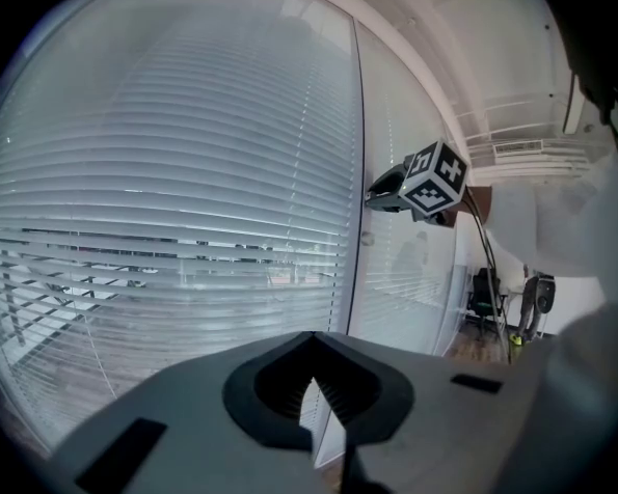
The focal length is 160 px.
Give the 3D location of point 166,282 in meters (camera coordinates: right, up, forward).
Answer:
(-0.219, -0.053, 0.189)

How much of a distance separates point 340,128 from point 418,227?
0.49 metres

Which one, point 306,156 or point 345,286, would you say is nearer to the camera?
point 306,156

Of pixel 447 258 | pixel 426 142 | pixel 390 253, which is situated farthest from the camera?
pixel 447 258

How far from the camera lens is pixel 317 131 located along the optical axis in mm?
310

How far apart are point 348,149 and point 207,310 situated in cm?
46.2

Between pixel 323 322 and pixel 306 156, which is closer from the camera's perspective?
pixel 306 156

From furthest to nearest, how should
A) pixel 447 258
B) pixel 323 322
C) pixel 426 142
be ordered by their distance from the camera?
pixel 447 258 > pixel 426 142 > pixel 323 322

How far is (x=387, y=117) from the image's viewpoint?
461 millimetres

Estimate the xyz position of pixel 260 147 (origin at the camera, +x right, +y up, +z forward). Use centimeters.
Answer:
(-8.8, 18.1, 25.3)

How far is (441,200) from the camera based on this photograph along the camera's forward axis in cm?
17.3

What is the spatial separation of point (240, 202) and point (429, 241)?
80.8 centimetres

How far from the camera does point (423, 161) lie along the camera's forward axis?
0.17m

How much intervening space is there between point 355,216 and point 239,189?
258mm

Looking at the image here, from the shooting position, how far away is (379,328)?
0.46 metres

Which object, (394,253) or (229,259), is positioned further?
(394,253)

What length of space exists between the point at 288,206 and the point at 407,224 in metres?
0.46

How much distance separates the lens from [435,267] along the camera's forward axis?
0.73m

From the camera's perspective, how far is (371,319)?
0.43 metres

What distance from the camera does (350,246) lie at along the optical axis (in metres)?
0.36

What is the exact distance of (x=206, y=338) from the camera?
0.22m

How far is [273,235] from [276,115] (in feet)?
0.80

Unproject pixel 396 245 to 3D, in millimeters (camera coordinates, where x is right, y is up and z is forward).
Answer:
(290, 7, 480)
